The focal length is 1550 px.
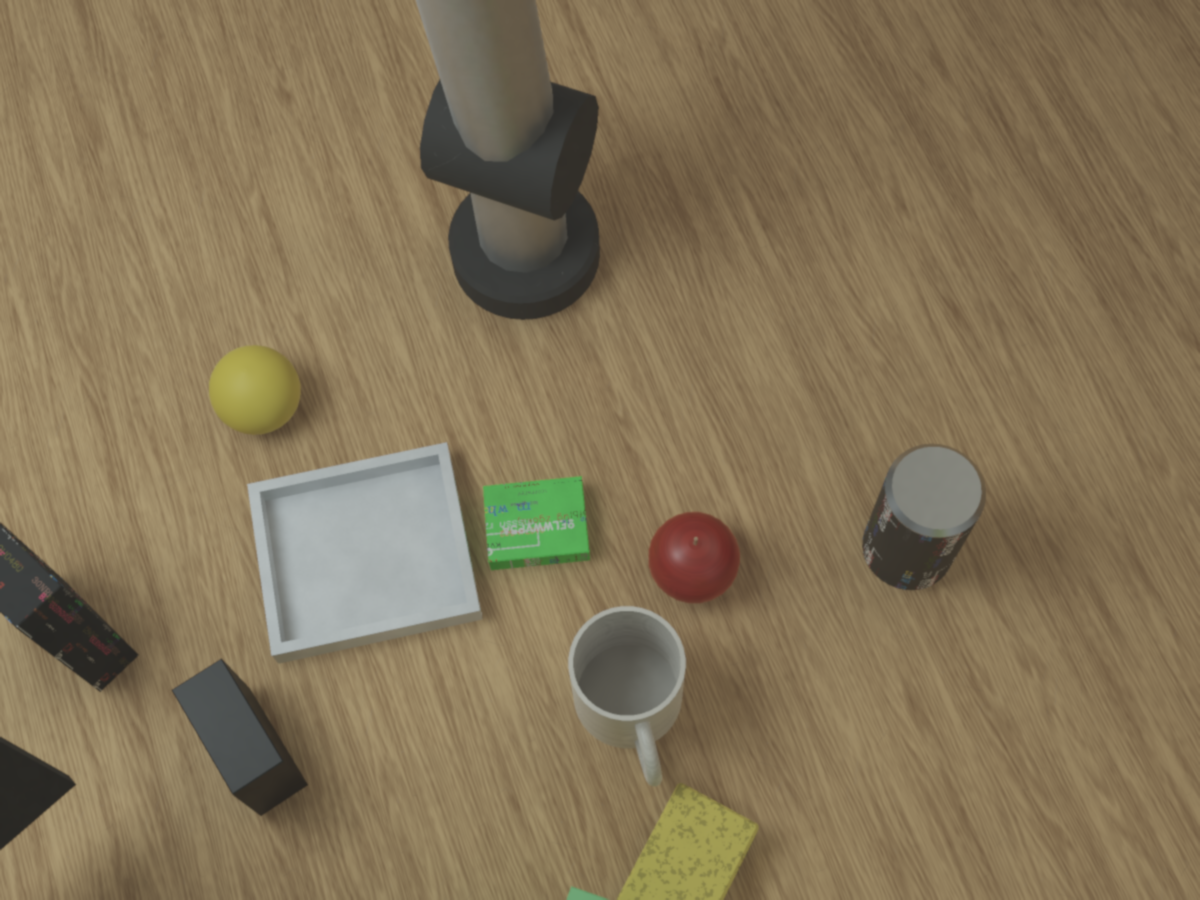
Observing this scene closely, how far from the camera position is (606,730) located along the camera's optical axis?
103.8 cm

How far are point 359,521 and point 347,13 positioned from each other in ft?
1.52

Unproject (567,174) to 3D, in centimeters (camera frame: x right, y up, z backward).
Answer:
(-2.2, 18.9, -106.6)

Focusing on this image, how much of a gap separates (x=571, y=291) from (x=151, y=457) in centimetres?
34.1

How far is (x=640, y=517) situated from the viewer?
1.14 m

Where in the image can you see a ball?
(254, 389)

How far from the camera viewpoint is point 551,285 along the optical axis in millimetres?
1180

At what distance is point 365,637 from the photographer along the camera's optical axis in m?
1.09

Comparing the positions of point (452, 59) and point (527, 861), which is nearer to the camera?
point (452, 59)

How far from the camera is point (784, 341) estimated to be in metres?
1.20

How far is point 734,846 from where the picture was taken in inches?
40.21

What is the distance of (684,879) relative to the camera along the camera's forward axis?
1.01 meters

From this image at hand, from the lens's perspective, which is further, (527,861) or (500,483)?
(500,483)

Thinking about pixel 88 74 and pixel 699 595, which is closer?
pixel 699 595

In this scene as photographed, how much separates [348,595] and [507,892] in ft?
0.79

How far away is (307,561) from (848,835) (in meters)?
0.43

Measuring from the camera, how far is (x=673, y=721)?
1075 millimetres

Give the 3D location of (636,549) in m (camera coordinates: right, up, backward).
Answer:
(0.027, -0.073, -1.134)
